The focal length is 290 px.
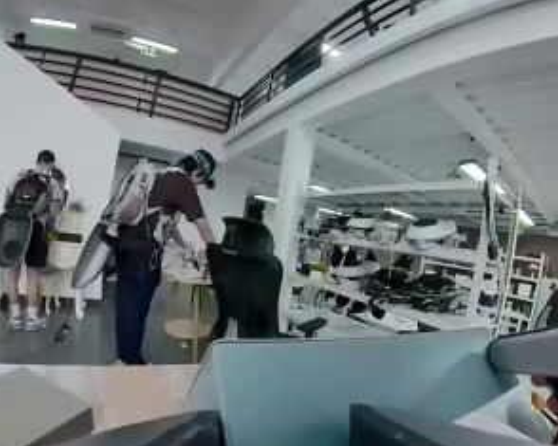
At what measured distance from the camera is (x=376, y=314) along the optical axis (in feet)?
8.52

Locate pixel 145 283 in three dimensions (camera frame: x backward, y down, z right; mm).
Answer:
(-1615, 350, -811)

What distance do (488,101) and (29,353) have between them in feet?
14.33

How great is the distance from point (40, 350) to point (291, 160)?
9.585ft

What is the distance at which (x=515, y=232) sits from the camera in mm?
1650

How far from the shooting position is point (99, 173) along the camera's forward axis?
9.576ft

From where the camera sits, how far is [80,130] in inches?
110.16

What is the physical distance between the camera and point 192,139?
491.3cm

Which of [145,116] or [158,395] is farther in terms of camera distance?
[145,116]

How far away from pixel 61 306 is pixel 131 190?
88.74 inches

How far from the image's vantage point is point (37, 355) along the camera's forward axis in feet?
5.32

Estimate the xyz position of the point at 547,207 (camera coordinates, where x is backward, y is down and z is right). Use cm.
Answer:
(-444.2, -50.1, 528.2)

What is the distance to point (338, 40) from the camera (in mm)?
3318

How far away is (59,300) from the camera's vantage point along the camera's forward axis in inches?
110.68

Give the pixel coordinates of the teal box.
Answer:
(325, 405)

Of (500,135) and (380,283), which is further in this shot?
(500,135)

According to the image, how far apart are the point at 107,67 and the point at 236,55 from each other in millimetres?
2843

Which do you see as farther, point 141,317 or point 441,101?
point 441,101
